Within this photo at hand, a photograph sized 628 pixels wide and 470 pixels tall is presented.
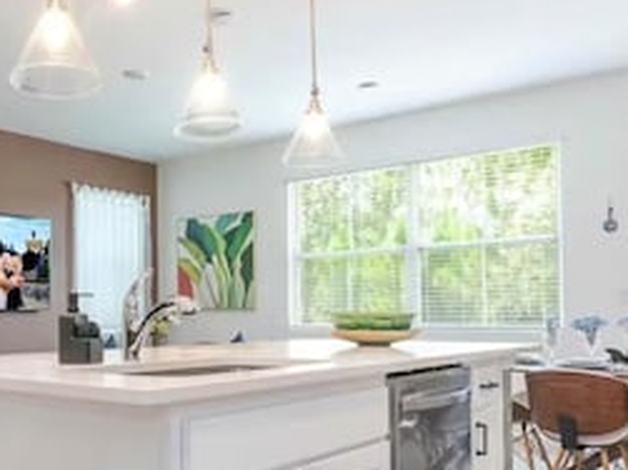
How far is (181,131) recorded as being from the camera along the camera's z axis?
182 cm

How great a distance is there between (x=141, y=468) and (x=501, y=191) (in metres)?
4.84

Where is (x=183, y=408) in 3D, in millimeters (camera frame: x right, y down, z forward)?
(-239, 321, 1284)

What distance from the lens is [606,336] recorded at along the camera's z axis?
213 inches

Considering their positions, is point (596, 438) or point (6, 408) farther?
point (596, 438)

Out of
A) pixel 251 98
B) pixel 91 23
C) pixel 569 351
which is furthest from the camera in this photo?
pixel 569 351

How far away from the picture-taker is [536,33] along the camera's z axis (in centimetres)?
422

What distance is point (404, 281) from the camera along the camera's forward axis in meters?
5.99

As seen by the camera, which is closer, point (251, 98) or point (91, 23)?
point (91, 23)

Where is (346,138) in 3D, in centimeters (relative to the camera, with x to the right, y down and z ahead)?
(21, -77, 617)

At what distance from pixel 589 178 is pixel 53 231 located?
3940 mm

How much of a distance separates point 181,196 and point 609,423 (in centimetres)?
241

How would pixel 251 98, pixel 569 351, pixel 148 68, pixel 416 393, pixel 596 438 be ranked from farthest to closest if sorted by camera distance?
1. pixel 569 351
2. pixel 596 438
3. pixel 251 98
4. pixel 416 393
5. pixel 148 68

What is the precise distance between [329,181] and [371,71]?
2.17 metres

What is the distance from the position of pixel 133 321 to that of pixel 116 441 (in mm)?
728

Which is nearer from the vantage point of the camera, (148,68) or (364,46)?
(148,68)

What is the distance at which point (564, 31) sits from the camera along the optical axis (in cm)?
424

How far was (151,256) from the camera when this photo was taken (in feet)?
11.5

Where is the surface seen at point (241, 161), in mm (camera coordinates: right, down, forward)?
(-600, -578, 5751)

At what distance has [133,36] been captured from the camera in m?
1.04

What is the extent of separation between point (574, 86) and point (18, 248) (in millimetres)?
3911

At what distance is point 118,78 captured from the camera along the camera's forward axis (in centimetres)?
124

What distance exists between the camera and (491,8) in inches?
148
